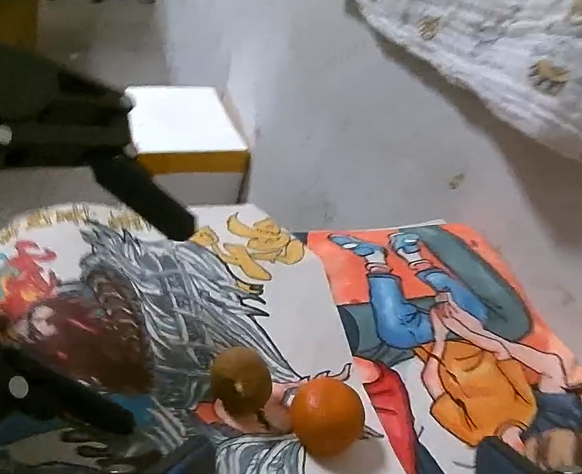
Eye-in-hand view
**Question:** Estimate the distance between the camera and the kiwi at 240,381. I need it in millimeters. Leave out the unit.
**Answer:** 211

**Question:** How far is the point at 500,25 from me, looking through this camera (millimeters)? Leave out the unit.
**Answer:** 343

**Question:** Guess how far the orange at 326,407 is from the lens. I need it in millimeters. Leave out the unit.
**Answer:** 207

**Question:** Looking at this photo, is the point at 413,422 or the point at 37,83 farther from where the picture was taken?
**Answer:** point at 413,422

